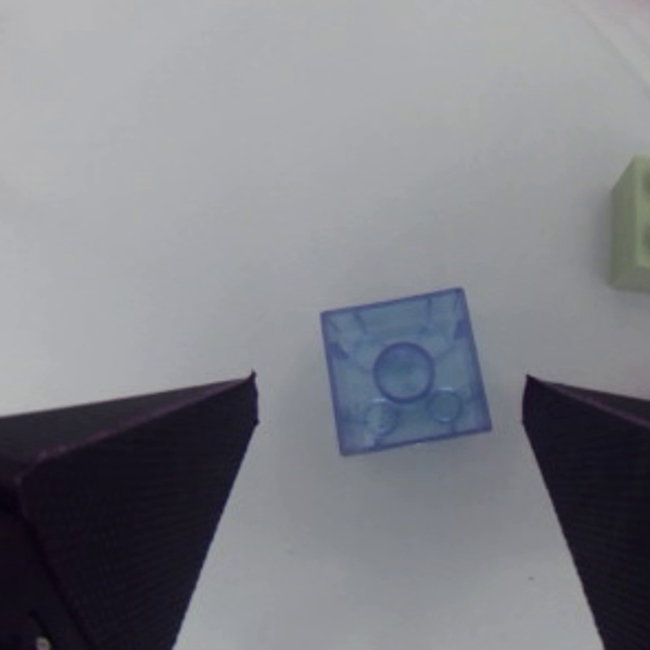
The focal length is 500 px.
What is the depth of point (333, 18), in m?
0.167
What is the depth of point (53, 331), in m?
0.133
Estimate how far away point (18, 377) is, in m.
0.129
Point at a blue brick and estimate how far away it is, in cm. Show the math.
Location: (399, 342)
Edge pixels: (330, 384), (476, 359)
Size in pixels = √((476 - 330)² + (384 - 359)²) = 148 px
True size ≈ 3.1 cm
Distance = focal length × true size / size in pixels = 500 × 3.1 / 148 = 10.5 cm
